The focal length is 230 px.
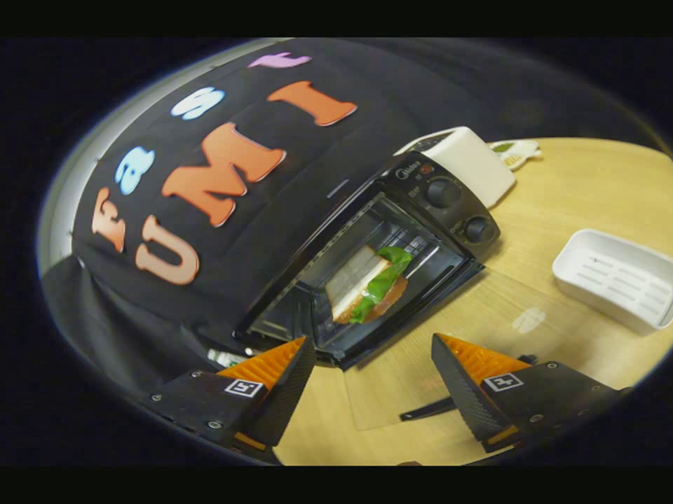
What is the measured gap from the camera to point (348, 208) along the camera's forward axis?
23.0 centimetres

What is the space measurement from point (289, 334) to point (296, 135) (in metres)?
0.628

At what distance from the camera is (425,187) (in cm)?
21.6

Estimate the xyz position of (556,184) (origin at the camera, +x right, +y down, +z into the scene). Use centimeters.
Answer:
(32.7, -12.8, 21.2)

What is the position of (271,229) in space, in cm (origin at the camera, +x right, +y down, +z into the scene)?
(-21.7, -8.7, 74.1)

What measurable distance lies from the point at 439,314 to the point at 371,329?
101mm

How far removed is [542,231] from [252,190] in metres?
0.742

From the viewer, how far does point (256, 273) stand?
80.6 centimetres

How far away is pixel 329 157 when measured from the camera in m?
0.654

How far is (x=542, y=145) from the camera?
0.271 metres

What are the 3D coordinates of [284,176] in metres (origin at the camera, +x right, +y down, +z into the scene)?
(-0.169, -0.270, 0.670)

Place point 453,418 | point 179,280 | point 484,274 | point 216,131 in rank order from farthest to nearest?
point 179,280
point 216,131
point 484,274
point 453,418

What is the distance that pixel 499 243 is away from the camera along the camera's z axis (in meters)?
0.259

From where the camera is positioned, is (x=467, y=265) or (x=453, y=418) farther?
(x=467, y=265)

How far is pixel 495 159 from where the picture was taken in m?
0.287

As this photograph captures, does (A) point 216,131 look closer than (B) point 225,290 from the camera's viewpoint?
Yes

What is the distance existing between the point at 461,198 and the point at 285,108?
649 mm

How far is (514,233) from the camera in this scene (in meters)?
0.245

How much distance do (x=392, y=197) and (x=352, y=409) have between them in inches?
13.11

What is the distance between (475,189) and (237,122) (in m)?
0.716

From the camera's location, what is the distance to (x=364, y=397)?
0.856ft

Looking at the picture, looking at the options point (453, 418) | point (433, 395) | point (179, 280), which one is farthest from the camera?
point (179, 280)

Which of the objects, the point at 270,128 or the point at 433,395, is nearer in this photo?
the point at 433,395
